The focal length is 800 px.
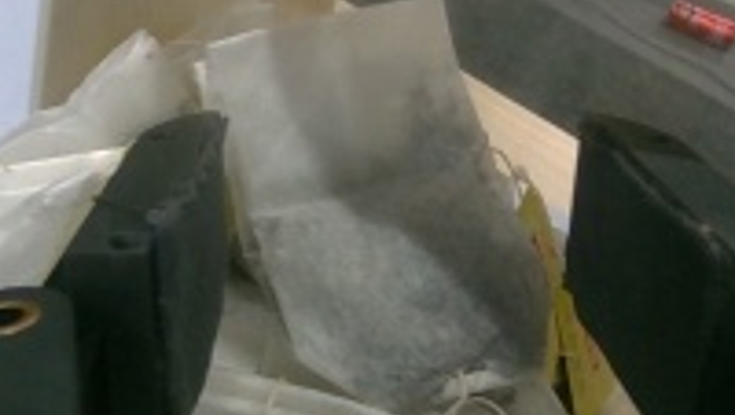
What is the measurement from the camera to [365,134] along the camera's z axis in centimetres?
11.6

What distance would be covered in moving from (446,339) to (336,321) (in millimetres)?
15

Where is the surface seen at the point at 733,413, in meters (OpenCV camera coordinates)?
(0.033, 0.019, 0.077)

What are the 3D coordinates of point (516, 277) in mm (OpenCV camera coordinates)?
(18, 8, 98)

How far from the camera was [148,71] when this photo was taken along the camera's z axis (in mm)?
111

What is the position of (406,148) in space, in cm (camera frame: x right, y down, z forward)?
(0.6, -0.9, 11.7)

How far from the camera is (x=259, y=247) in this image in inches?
4.02

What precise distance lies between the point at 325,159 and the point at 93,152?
0.03m

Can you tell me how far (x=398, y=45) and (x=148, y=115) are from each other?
0.04 metres

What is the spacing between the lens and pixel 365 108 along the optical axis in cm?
11.6

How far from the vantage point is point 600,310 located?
94mm

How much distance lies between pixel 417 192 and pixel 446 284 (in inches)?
0.55

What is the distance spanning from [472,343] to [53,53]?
0.08 metres

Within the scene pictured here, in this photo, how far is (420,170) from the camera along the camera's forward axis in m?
0.12

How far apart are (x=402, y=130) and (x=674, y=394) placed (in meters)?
0.05

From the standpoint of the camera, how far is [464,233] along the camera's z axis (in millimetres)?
114

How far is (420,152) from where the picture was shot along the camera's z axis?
0.12 meters

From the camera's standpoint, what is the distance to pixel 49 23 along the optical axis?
0.421 ft
